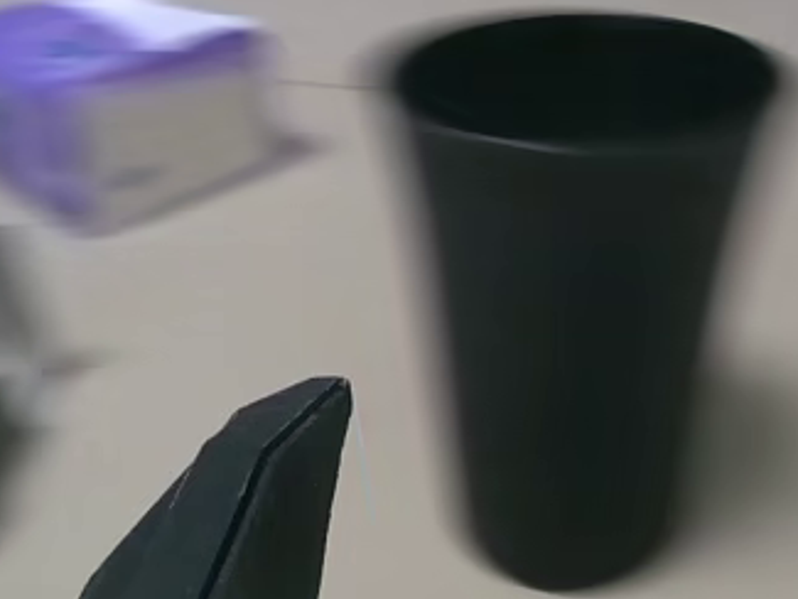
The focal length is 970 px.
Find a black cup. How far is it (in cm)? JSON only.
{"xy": [619, 219], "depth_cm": 16.7}
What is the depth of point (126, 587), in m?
0.080
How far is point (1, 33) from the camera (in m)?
0.387
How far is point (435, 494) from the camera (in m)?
0.249
